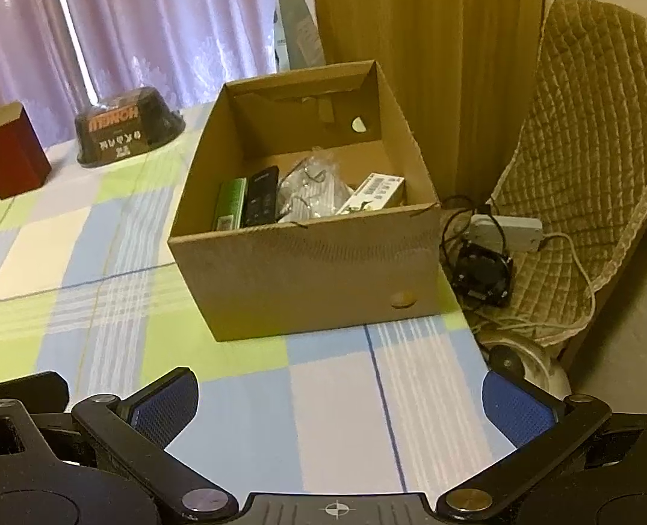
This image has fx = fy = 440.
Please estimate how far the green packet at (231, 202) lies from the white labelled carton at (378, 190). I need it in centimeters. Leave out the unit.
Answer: 15.8
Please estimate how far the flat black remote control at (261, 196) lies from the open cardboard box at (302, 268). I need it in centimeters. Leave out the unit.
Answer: 15.4
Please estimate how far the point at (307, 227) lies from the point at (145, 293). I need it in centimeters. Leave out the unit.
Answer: 25.2
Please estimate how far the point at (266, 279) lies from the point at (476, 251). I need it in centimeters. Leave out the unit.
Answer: 59.5
